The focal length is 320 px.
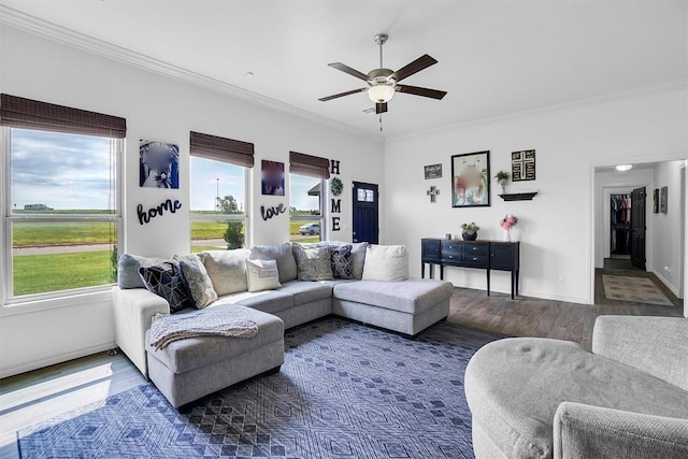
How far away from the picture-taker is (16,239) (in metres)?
2.67

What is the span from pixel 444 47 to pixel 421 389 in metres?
3.02

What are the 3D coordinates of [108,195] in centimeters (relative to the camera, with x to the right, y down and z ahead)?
(-233, -34, 315)

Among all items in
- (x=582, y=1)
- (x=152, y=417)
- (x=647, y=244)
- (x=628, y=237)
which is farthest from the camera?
(x=628, y=237)

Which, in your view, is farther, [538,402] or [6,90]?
[6,90]

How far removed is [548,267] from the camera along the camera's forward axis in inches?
192

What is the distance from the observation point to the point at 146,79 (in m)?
3.34

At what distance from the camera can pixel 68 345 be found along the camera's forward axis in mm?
2826

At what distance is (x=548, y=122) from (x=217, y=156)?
4.77 metres

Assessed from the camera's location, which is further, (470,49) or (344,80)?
(344,80)

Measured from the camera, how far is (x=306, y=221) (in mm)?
5219

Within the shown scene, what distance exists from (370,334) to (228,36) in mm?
3179

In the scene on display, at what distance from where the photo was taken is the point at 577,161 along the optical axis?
4.60 meters

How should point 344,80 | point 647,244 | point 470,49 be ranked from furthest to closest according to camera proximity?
point 647,244 > point 344,80 > point 470,49

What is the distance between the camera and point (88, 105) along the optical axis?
2.96 m

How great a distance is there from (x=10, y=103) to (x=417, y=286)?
13.0 ft

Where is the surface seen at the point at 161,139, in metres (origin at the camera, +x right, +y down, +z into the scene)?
(-1.97, -0.98, 3.46)

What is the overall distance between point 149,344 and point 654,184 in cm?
932

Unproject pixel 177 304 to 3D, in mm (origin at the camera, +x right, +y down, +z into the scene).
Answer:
(-1468, 665, 2824)

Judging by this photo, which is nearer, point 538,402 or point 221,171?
point 538,402

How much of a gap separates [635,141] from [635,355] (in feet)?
13.0

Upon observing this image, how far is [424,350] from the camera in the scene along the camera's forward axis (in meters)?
2.98

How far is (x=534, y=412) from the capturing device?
1.20 meters
